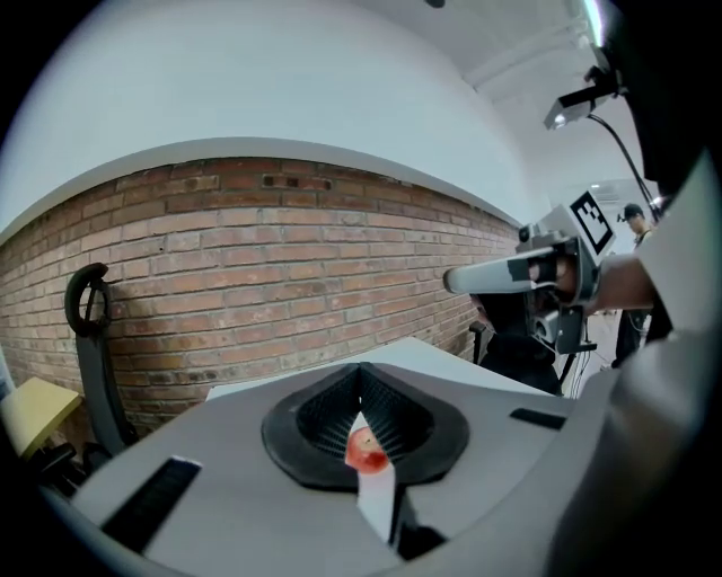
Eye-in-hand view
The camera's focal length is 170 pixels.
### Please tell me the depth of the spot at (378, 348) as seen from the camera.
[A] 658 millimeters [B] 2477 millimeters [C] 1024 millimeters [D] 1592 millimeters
[A] 658 millimeters

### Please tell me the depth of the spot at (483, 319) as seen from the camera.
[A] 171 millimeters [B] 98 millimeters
[A] 171 millimeters

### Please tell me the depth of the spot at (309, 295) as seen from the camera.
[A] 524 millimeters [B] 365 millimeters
[A] 524 millimeters

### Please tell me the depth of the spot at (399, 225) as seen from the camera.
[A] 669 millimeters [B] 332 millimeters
[A] 669 millimeters

